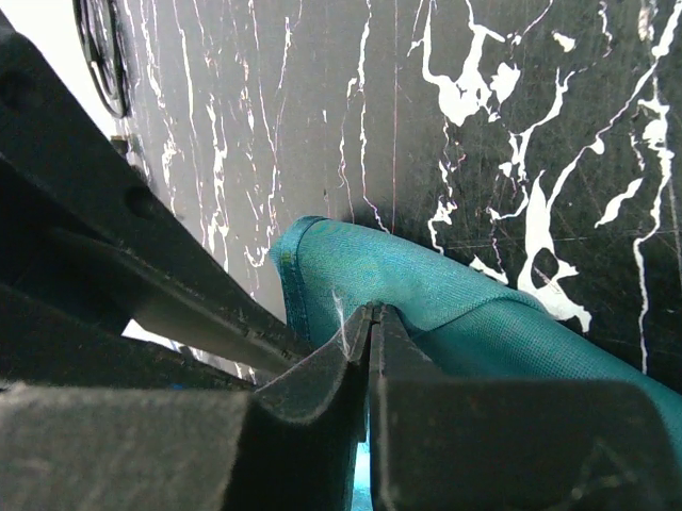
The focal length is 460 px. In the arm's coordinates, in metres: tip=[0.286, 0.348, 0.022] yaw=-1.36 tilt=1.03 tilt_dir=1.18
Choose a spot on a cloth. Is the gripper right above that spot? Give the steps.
Cloth: at (481, 327)
Going straight down, the gripper lands at: (371, 314)
Gap right in the picture ≈ 0.045 m
Gap up in the picture ≈ 0.016 m, after correcting for the viewing angle (in raw pixels, the point is below the landing spot)
Picture right, in the arm's axes = (cos(yaw), sin(yaw)) = (cos(-1.36), sin(-1.36)) = (0.209, -0.978)
Picture up, in the arm's axes = (-sin(yaw), cos(yaw)) = (0.978, 0.209)
Move = gap right * picture right + gap up * picture up = 0.045 * (0.209, -0.978) + 0.016 * (0.978, 0.209) = (0.025, -0.041) m
New position = tip + move = (0.286, 0.348) + (0.025, -0.041) = (0.311, 0.307) m
Length of the move = sqrt(0.025^2 + (-0.041)^2) = 0.048 m
Lined up (within 0.02 m)? 0.048 >= 0.02, so no
